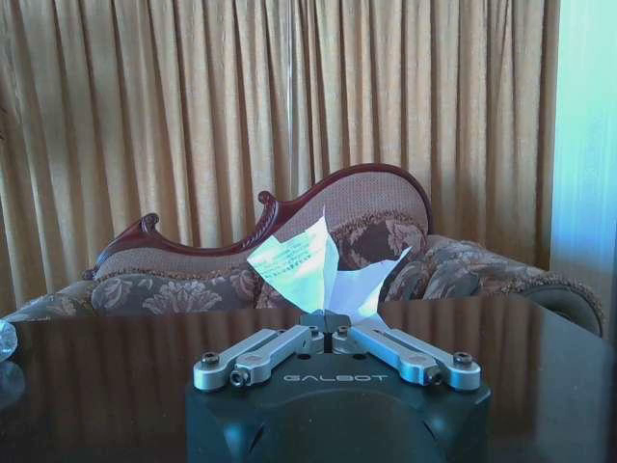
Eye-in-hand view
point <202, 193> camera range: 2.31 m
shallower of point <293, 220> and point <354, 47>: point <293, 220>
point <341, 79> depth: 2.30 m
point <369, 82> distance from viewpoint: 2.30 m
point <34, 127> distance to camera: 2.22 m
